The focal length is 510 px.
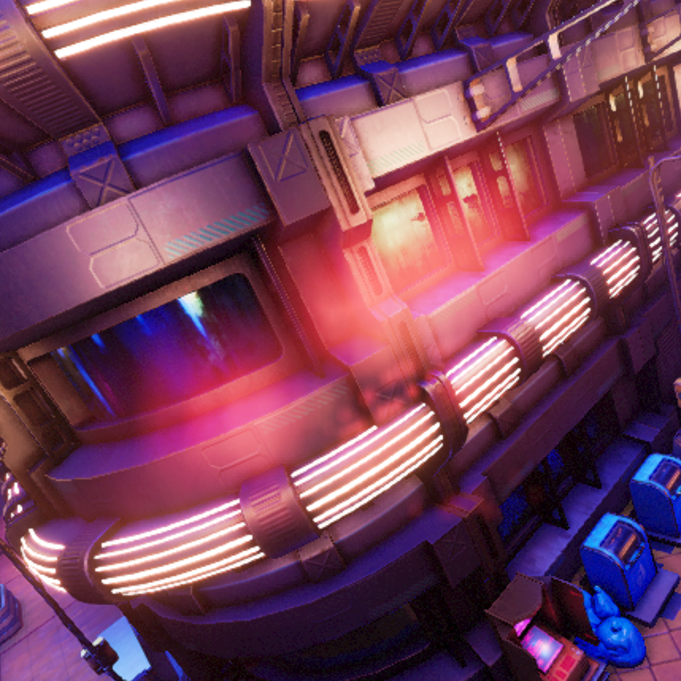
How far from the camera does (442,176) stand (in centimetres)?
742

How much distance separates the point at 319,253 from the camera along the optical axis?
18.7 ft

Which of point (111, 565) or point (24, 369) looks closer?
point (111, 565)

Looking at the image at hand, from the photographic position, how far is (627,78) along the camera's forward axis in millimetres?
9470

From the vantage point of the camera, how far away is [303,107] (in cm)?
579

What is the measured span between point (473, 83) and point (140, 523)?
664 cm

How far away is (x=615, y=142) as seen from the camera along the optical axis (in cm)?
958

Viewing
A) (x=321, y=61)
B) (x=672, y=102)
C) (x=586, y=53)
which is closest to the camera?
(x=321, y=61)

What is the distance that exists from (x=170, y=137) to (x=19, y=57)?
127 centimetres

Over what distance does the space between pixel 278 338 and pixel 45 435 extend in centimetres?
396

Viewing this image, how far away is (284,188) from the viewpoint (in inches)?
195

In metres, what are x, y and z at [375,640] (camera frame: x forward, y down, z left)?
(6.90, 4.34, -0.51)

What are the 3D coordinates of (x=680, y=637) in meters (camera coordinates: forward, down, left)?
(6.21, 4.12, -4.72)

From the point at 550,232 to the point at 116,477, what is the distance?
678 centimetres

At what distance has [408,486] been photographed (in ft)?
21.3

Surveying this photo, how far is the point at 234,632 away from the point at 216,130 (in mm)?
5775

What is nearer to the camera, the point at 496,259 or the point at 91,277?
the point at 91,277

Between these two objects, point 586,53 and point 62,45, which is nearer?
point 62,45

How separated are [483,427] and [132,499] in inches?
183

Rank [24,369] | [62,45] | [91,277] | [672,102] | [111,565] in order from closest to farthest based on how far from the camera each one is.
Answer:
[62,45] → [91,277] → [111,565] → [24,369] → [672,102]

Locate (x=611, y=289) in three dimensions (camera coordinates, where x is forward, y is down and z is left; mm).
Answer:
(7570, -772, -4217)

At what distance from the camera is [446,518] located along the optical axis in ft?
20.3

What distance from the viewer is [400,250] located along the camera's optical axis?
6.99 metres
